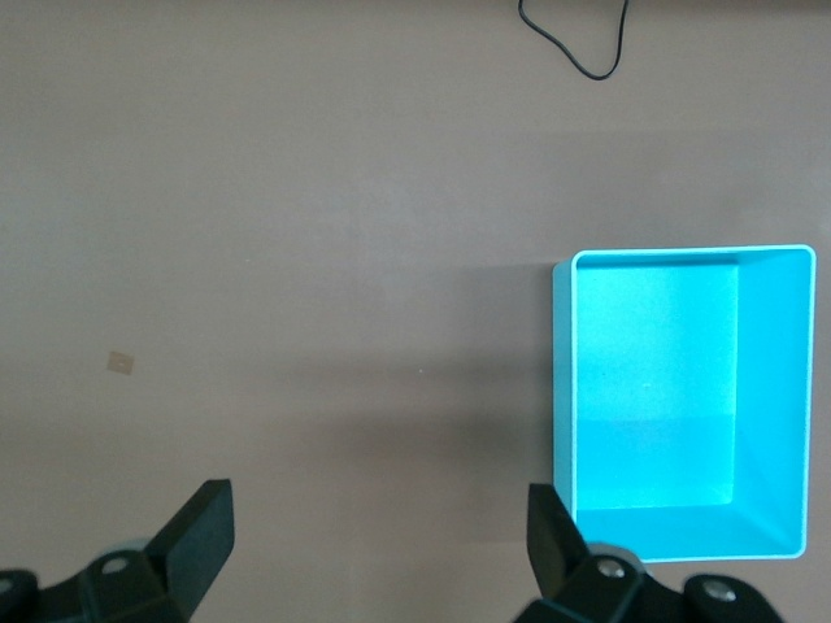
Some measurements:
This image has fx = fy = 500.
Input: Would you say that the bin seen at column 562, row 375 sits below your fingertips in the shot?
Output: No.
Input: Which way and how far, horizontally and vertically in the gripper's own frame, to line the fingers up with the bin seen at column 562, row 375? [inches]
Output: Right: 6.7 inches, down: 2.0 inches.
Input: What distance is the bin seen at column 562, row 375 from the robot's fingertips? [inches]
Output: 16.4 inches.
